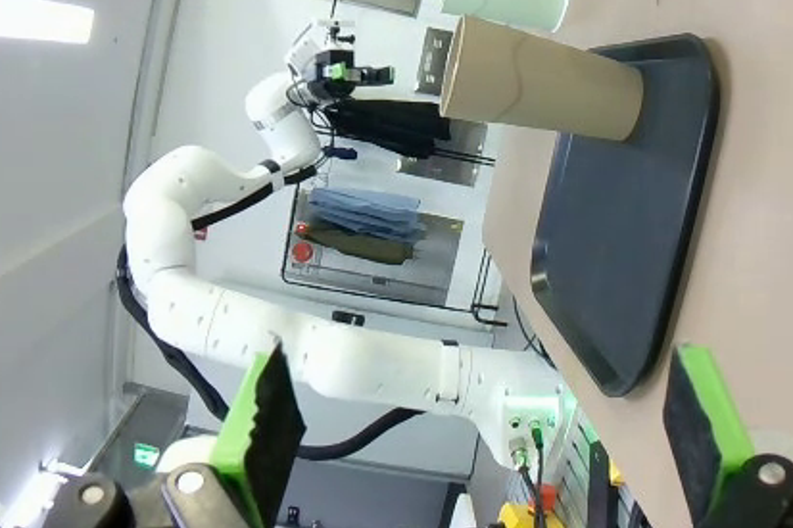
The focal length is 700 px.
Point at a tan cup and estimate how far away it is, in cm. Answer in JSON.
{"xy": [507, 75], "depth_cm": 53.1}
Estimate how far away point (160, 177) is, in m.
1.033
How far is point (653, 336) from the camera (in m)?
0.437
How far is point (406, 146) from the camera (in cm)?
404.2
